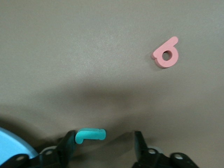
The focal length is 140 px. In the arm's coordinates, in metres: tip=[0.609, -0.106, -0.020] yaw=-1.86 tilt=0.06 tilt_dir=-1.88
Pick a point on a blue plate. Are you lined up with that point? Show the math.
Blue plate: pixel (11, 143)
Going straight down, the gripper lands at: (104, 136)
Gap right in the picture ≈ -0.091 m
Gap up in the picture ≈ 0.009 m (measured parallel to the ground, though from here the point appears below the landing spot)
Picture right, in the arm's axes = (cos(yaw), sin(yaw)) = (cos(-1.86), sin(-1.86)) = (-0.285, -0.958)
Picture up, in the arm's axes = (-sin(yaw), cos(yaw)) = (0.958, -0.285)
Move = gap right × picture right + gap up × picture up = -0.091 × (-0.285, -0.958) + 0.009 × (0.958, -0.285) = (0.035, 0.085) m
Target = tip + move = (0.609, -0.106) + (0.035, 0.085) = (0.644, -0.021) m
Distance to move = √(0.035² + 0.085²) = 0.092 m
Lined up (within 0.02 m)? 0.092 ≥ 0.02, so no
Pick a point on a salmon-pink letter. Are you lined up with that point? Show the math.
Salmon-pink letter: pixel (166, 53)
Going straight down, the gripper lands at: (104, 136)
Gap right in the picture ≈ 0.071 m
Gap up in the picture ≈ 0.097 m
Picture right, in the arm's axes = (cos(yaw), sin(yaw)) = (cos(-1.86), sin(-1.86)) = (-0.285, -0.958)
Picture up, in the arm's axes = (-sin(yaw), cos(yaw)) = (0.958, -0.285)
Move = gap right × picture right + gap up × picture up = 0.071 × (-0.285, -0.958) + 0.097 × (0.958, -0.285) = (0.073, -0.096) m
Target = tip + move = (0.609, -0.106) + (0.073, -0.096) = (0.682, -0.202) m
Distance to move = √(0.073² + (-0.096)²) = 0.121 m
Lined up (within 0.02 m)? 0.121 ≥ 0.02, so no
